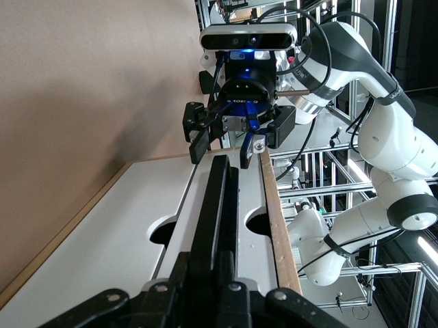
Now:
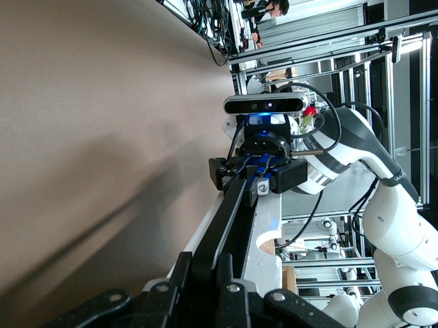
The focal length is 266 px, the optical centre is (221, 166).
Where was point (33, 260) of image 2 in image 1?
out of view
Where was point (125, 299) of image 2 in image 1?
on the gripper
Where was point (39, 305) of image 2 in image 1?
out of view
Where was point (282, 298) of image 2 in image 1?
on the gripper
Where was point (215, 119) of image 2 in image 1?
[173, 26]
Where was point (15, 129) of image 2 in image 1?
out of view
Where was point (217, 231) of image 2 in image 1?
moved
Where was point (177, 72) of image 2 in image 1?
out of view
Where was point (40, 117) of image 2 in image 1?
out of view
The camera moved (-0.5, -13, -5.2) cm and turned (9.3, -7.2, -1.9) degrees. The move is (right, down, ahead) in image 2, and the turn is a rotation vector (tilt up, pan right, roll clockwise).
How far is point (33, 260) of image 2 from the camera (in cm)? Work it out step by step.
Same point in image 1: out of view, so can't triangulate
Estimated depth ≈ 22.6 cm
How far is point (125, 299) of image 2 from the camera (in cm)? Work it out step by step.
Same point in image 1: it moves with the camera, so can't triangulate
Estimated depth ≈ 10.9 cm
